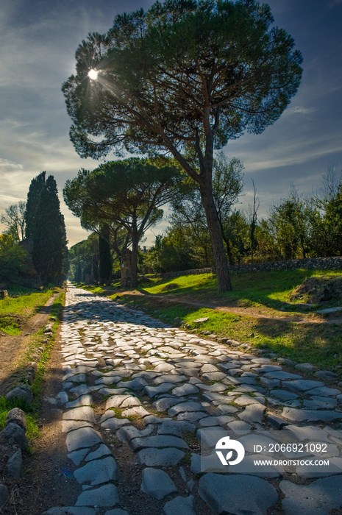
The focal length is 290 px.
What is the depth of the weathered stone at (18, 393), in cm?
336.5
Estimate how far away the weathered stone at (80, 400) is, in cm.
351.6
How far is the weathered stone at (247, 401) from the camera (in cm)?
338.5
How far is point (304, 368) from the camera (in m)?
4.512
